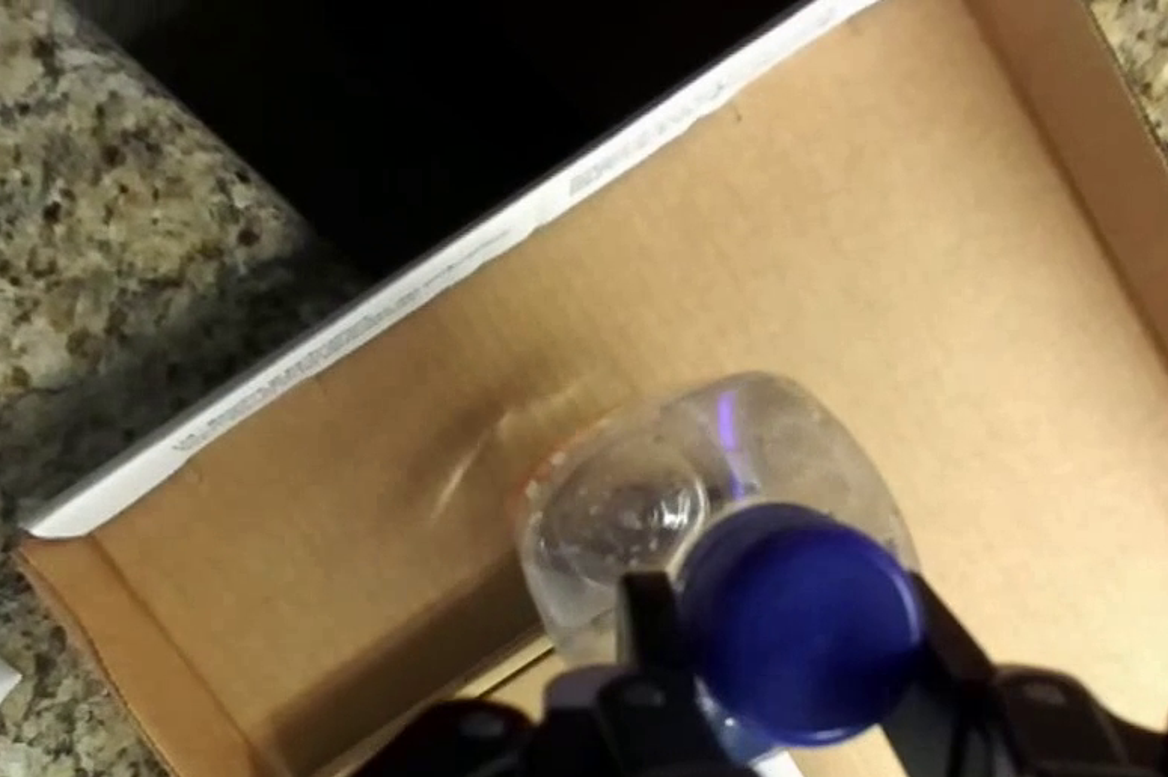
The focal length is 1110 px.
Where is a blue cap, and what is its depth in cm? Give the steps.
Pixel: (799, 607)
Opposite edges: (682, 574), (908, 677)
Size in pixels = √((908 − 682)² + (677 − 574)²) = 248 px
True size ≈ 3.3 cm
Distance = focal length × true size / size in pixels = 1110 × 3.3 / 248 = 14.8 cm
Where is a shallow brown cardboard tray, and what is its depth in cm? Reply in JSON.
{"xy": [908, 235], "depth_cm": 34.2}
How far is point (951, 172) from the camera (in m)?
0.34
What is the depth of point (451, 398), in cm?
33.2
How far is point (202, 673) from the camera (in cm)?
33.4
